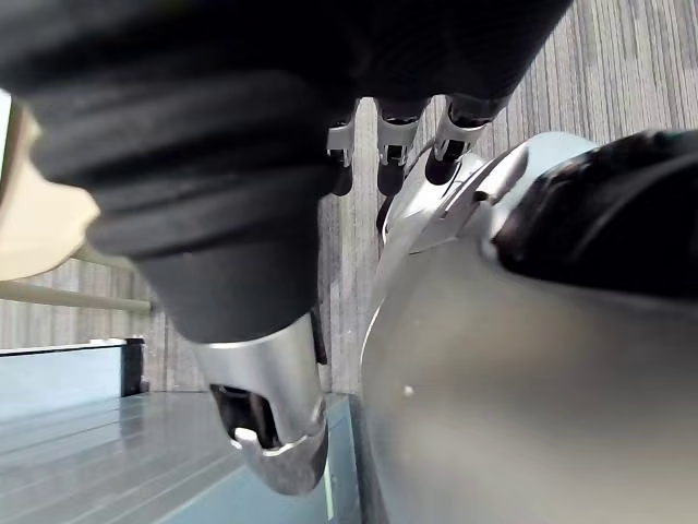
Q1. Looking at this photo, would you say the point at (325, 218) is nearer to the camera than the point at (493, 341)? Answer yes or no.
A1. no

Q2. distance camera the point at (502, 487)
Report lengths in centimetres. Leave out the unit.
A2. 9.0

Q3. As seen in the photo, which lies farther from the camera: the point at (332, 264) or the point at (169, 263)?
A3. point at (332, 264)

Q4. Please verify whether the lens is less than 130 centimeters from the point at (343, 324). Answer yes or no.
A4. yes

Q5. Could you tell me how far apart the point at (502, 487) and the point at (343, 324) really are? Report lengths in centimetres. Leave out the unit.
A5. 53.6

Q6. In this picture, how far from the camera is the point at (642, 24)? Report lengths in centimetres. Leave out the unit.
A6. 53.4

